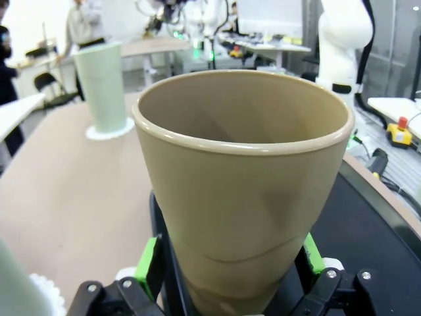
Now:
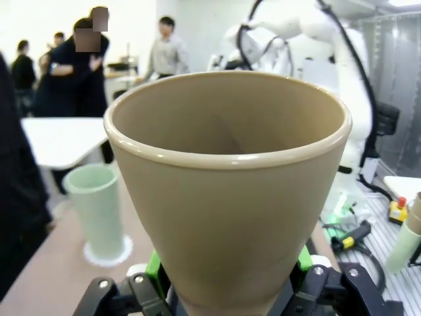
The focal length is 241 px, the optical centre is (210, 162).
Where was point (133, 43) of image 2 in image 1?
[47, 21]
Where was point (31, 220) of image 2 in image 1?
out of view
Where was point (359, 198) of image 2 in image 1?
[360, 124]
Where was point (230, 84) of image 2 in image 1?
moved
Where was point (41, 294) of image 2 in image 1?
out of view
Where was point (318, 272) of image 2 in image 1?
on the gripper
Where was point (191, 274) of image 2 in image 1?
on the gripper
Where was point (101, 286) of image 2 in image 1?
on the gripper
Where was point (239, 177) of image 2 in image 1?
moved
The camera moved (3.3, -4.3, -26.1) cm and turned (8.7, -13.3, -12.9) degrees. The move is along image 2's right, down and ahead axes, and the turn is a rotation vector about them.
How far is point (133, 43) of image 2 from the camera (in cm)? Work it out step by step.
In image 1: (47, 21)
Lens distortion: too large to triangulate
Estimated depth ~ 356.4 cm
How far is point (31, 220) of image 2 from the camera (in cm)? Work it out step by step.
In image 1: out of view, so can't triangulate
Estimated depth ~ 50.0 cm
